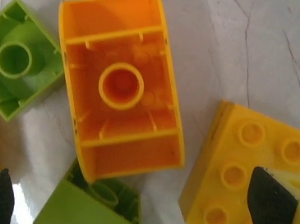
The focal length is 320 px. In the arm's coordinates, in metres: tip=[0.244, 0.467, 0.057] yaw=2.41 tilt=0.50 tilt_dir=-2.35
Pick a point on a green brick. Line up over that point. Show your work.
Green brick: pixel (90, 221)
Spot straight below the gripper: (128, 170)
Offset right in the picture ~ -0.013 m
Offset up in the picture ~ -0.016 m
Picture right, in the arm's axes = (cos(yaw), sin(yaw)) = (cos(2.41), sin(2.41)) = (-0.744, 0.668)
Picture up, in the arm's axes = (-sin(yaw), cos(yaw)) = (-0.668, -0.744)
Move = offset right * picture right + offset up * picture up = -0.013 * (-0.744, 0.668) + (-0.016) * (-0.668, -0.744) = (0.020, 0.003) m
Target = tip + move = (0.244, 0.467) + (0.020, 0.003) = (0.264, 0.470) m
Distance to move = sqrt(0.020**2 + 0.003**2) = 0.02022 m
Lined up before moving (within 0.02 m)? 0.02022 >= 0.02, so no
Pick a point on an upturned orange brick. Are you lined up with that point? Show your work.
Upturned orange brick: pixel (121, 85)
Spot straight below the gripper: (128, 170)
Offset right in the picture ~ -0.002 m
Offset up in the picture ~ 0.029 m
Picture right, in the arm's axes = (cos(yaw), sin(yaw)) = (cos(2.41), sin(2.41)) = (-0.744, 0.668)
Picture up, in the arm's axes = (-sin(yaw), cos(yaw)) = (-0.668, -0.744)
Move = offset right * picture right + offset up * picture up = -0.002 * (-0.744, 0.668) + 0.029 * (-0.668, -0.744) = (-0.018, -0.023) m
Target = tip + move = (0.244, 0.467) + (-0.018, -0.023) = (0.226, 0.444) m
Distance to move = sqrt((-0.018)**2 + (-0.023)**2) = 0.029 m
Lined up (within 0.02 m)? 0.029 >= 0.02, so no
